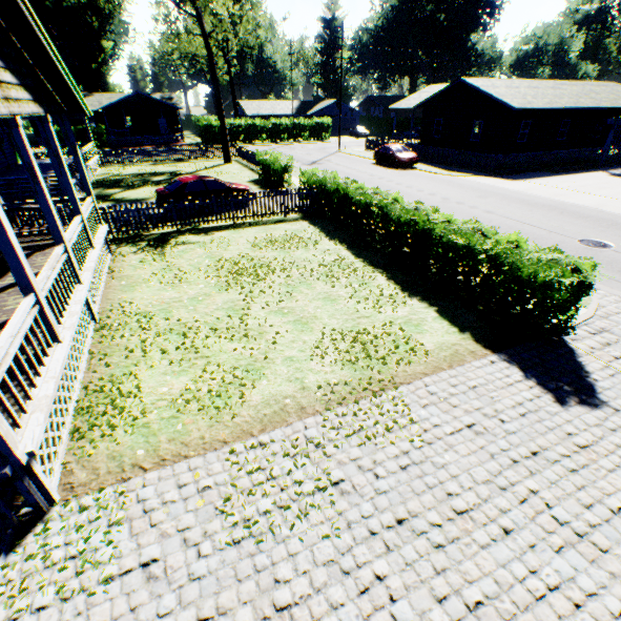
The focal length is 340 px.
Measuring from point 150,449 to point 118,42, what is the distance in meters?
94.0

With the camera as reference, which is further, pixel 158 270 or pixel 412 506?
pixel 158 270

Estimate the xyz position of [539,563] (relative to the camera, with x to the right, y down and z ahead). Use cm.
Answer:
(270, 298, 394)

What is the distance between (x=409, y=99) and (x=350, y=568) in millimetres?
44833

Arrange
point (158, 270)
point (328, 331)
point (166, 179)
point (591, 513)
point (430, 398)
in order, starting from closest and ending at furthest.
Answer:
point (591, 513), point (430, 398), point (328, 331), point (158, 270), point (166, 179)

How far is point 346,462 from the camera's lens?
5102mm

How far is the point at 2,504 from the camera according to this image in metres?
4.14

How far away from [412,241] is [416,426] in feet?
21.8

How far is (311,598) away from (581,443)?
15.5ft

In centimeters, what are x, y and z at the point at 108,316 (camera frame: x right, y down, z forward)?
(-518, 16, 871)

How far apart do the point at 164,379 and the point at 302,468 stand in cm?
339

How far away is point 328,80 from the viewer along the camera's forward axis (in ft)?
248

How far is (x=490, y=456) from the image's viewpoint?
203 inches

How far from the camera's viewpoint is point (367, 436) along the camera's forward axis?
544 cm

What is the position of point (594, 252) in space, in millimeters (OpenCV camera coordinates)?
(10366, -2112, 12136)

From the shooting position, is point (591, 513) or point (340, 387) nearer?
point (591, 513)

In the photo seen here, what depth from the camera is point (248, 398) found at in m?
6.25

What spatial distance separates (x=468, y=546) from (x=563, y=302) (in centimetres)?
529

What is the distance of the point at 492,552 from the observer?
4.05 m

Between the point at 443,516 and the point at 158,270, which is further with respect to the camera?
the point at 158,270

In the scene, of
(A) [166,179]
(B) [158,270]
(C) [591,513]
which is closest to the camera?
(C) [591,513]

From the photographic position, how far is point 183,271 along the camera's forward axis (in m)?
11.1

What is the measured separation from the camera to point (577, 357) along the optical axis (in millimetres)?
7114
